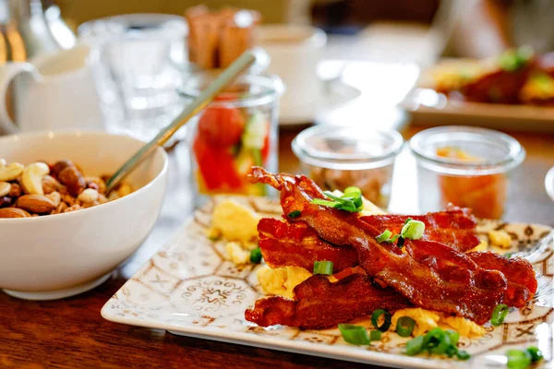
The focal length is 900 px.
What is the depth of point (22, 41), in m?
0.725
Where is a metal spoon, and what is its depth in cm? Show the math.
Pixel: (184, 116)
Edges: (106, 188), (254, 53)
Apparent size = sqrt((254 - 106)^2 + (188 - 53)^2) = 200 px
True size ≈ 13.3 cm
Depth = focal length * true size / apparent size = 900 * 13.3 / 200 = 59.9 cm
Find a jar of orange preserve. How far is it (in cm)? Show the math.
Pixel: (464, 168)
Edges: (417, 164), (520, 163)
Apparent size = sqrt((520 - 417)^2 + (164 - 163)^2) = 103 px
True size ≈ 7.3 cm
Depth = focal length * true size / apparent size = 900 * 7.3 / 103 = 63.8 cm
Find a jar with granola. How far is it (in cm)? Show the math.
Pixel: (350, 159)
Edges: (293, 145), (392, 169)
Apparent size = sqrt((392 - 293)^2 + (169 - 145)^2) = 102 px
True size ≈ 7.3 cm
Depth = focal length * true size / apparent size = 900 * 7.3 / 102 = 64.4 cm
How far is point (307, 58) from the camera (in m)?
0.818
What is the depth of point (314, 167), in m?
0.639
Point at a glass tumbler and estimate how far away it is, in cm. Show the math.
Pixel: (234, 133)
Edges: (220, 194), (246, 75)
Apparent size = sqrt((246 - 220)^2 + (194 - 75)^2) = 122 px
True size ≈ 9.0 cm
Depth = focal length * true size / apparent size = 900 * 9.0 / 122 = 66.4 cm
